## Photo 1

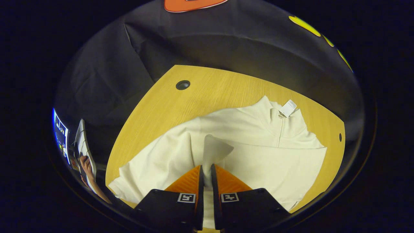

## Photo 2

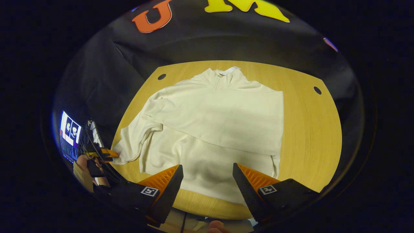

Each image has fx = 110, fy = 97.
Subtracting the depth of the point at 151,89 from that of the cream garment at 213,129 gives -0.202m.
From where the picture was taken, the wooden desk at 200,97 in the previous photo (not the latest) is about 0.324m away.
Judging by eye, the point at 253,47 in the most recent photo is 0.357m from the camera.
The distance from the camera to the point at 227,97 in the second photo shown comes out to 0.342m.
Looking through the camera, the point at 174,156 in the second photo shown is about 0.263m away.
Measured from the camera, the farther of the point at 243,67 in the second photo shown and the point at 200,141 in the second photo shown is the point at 243,67 in the second photo shown.
